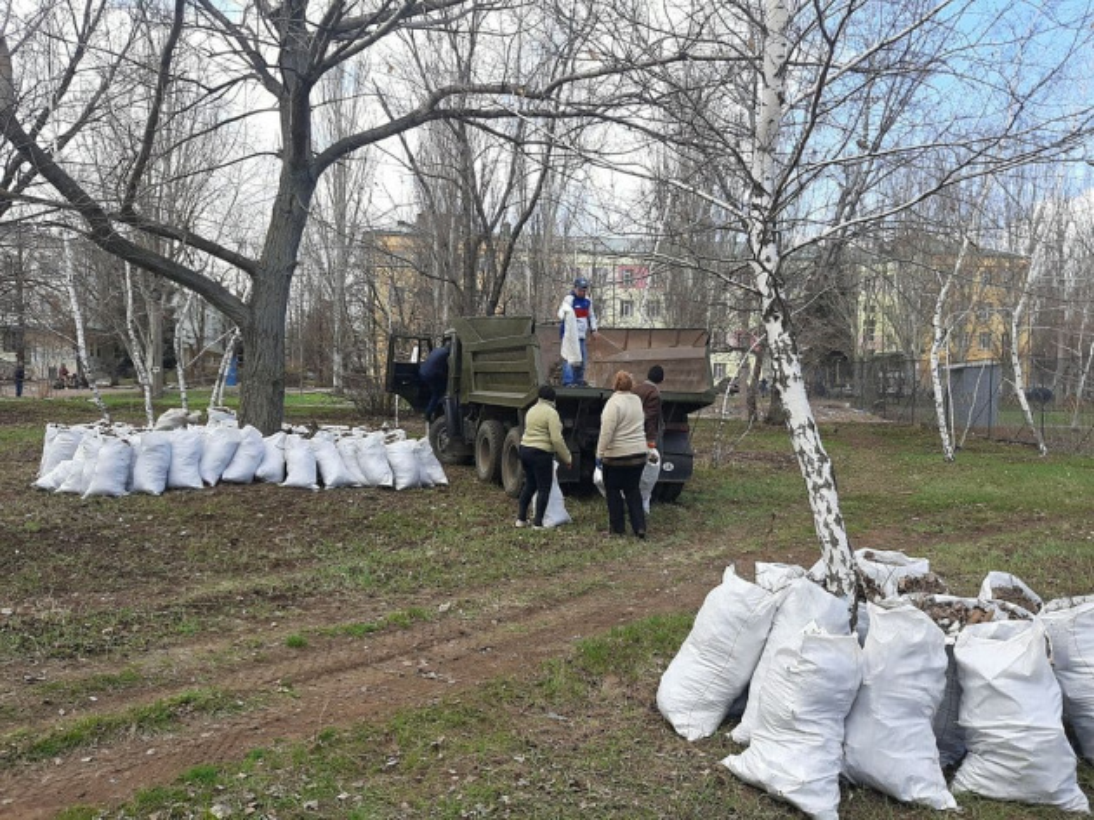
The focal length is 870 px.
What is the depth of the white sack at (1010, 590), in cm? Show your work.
Opposite edges: (980, 585), (1043, 601)
Actual span ≈ 34.7 cm
Span in the image = sqrt((1043 - 980)^2 + (601 - 585)^2) = 65 px
Distance = focal length * actual span / span in the image = 870 * 34.7 / 65 = 464.4 cm
